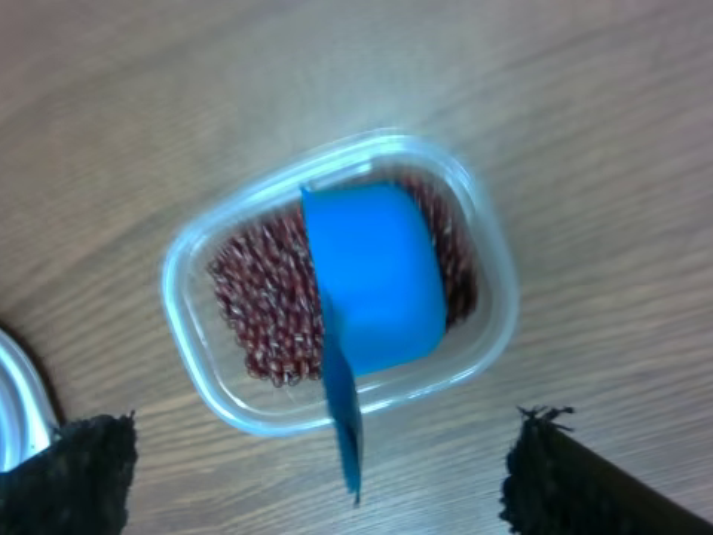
Query: camera to point 178,314 distance pls
Give it in metres. Just the number.
Result: 0.233
Query: What's the spatial distance between point 116,124 and point 178,314, in metres? Just the number.
Result: 0.150
Query: What depth would a depth sensor at the camera report for point 321,42, in metres? Just the number.
Result: 0.282
Query: Has point 600,507 got more than 0.05 metres of space between it and the camera?
Result: yes
